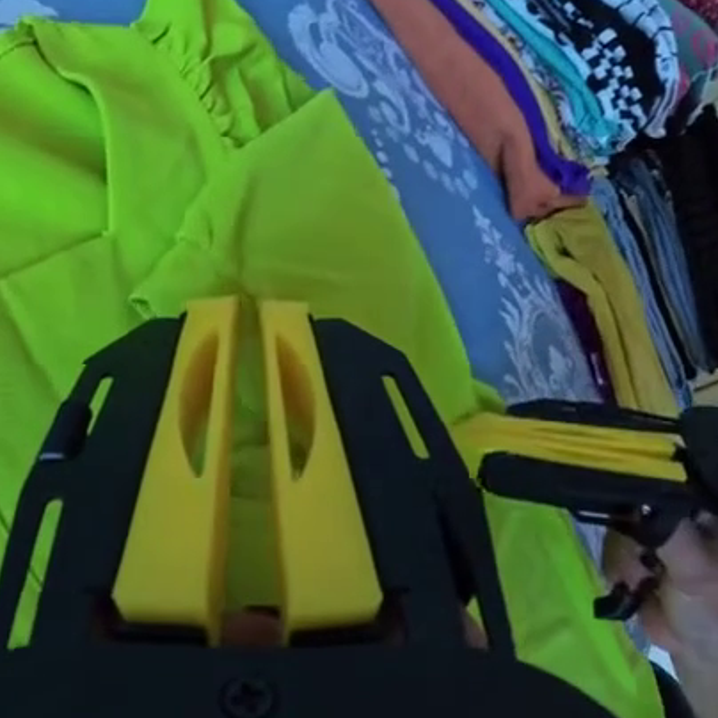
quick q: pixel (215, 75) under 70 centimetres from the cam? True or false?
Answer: true
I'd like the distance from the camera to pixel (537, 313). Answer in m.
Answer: Looks like 0.603 metres.
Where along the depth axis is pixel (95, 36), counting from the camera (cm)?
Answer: Close to 24.3 centimetres.
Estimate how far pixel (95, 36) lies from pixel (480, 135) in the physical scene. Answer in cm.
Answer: About 52.6 centimetres, straight-line.
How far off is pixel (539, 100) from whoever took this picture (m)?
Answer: Looks like 0.594 metres.
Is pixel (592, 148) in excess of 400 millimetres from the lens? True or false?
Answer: true
